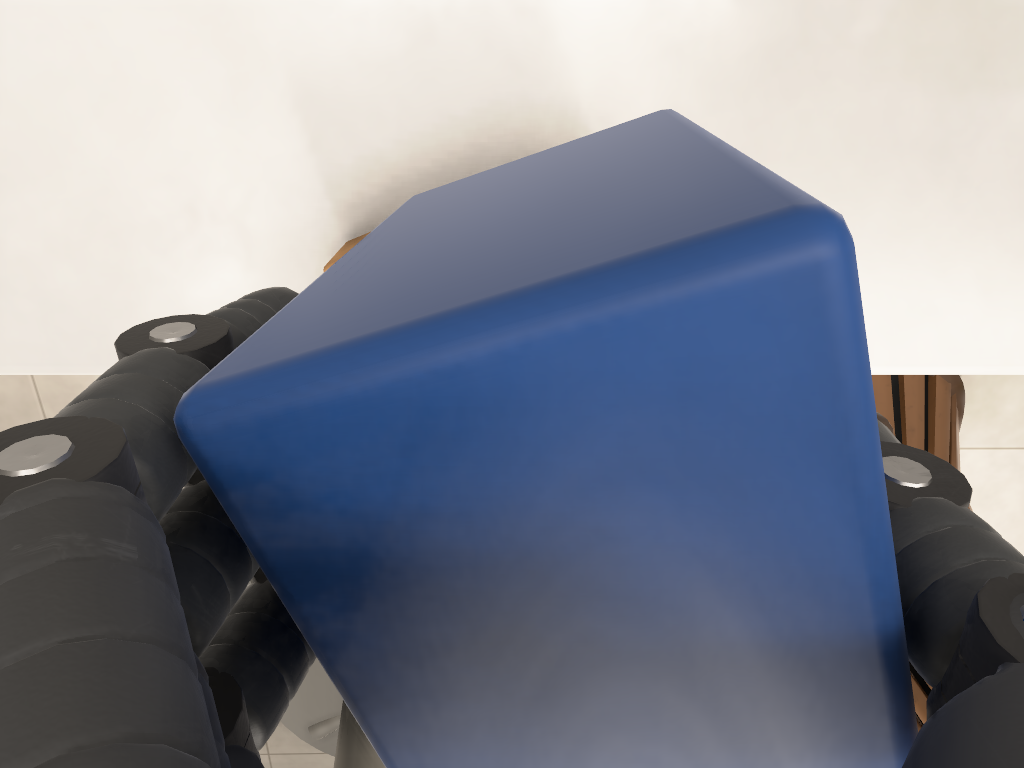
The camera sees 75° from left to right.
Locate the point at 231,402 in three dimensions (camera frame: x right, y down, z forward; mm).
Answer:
(-32, 2, 78)

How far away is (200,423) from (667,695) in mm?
70

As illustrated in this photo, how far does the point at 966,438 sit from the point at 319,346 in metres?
1.737

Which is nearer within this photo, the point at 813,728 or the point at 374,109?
the point at 813,728

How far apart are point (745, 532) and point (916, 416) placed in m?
1.195

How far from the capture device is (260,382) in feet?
0.254

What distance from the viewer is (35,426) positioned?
0.077 metres

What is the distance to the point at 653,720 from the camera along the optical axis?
93 millimetres

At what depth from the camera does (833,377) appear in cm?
6.8

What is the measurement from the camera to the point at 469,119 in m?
0.363

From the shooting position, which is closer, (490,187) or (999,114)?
(490,187)

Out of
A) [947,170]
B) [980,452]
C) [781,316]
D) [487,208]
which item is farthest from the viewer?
[980,452]

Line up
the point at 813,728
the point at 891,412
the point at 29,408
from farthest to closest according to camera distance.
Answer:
the point at 29,408
the point at 891,412
the point at 813,728

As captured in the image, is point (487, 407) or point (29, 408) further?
point (29, 408)

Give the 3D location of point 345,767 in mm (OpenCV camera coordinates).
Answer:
(-340, 784, 1371)

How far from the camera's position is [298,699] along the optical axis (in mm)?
1693

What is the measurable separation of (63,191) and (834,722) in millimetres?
435

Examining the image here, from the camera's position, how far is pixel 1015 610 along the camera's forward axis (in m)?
0.082

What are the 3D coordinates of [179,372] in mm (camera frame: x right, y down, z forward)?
(-46, -2, 93)

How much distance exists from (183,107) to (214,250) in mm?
77

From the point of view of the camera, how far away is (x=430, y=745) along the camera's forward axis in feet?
0.329

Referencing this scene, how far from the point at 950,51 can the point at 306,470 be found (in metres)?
0.419

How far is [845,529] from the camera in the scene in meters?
0.077
